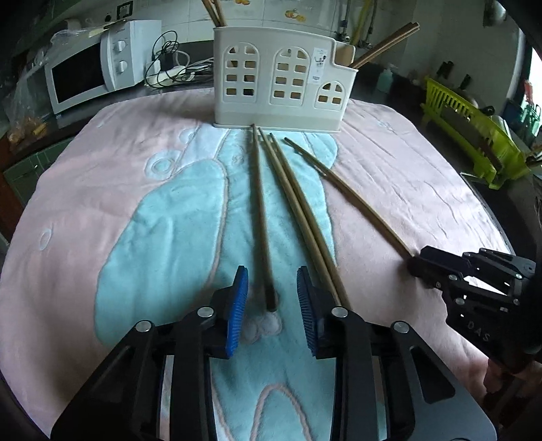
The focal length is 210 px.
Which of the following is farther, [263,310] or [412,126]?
[412,126]

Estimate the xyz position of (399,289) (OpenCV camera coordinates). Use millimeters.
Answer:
(104, 58, 142)

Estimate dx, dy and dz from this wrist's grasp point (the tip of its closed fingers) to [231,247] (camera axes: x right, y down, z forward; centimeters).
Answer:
(-3.1, -1.4, 2.1)

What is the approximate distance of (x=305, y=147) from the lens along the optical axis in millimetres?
251

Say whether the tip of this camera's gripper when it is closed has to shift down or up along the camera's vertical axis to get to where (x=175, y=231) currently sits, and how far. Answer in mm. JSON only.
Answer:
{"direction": "up", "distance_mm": 25}

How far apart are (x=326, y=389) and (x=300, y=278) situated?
77mm

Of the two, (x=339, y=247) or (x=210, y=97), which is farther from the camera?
(x=210, y=97)

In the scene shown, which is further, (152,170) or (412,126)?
(412,126)

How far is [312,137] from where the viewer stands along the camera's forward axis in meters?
0.272

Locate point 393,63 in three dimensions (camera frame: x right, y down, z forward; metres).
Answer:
(0.611, -0.789, 0.704)

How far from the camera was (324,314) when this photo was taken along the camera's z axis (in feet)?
0.247

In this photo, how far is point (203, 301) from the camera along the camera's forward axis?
0.407ft

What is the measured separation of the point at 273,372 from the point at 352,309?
0.069 meters

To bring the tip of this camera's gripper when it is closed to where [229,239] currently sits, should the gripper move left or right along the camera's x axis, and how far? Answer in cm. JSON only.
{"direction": "left", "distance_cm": 3.3}

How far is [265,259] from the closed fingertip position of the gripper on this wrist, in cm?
2.0

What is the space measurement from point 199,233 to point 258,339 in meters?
0.090

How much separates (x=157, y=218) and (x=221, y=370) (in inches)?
5.01

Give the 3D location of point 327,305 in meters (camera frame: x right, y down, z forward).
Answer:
(0.023, 0.037, 0.081)

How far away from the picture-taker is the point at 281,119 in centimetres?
26.4

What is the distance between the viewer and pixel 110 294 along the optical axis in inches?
4.35

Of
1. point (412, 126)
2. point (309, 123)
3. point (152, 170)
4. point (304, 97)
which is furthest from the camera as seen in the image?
point (412, 126)

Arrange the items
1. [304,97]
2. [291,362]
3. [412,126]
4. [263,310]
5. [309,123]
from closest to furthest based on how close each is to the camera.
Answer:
1. [291,362]
2. [263,310]
3. [304,97]
4. [309,123]
5. [412,126]

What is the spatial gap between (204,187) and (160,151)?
0.310ft

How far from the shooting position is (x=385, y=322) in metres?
0.124

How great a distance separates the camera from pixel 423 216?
7.85 inches

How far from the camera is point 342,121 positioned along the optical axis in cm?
33.4

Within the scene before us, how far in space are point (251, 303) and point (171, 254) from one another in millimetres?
69
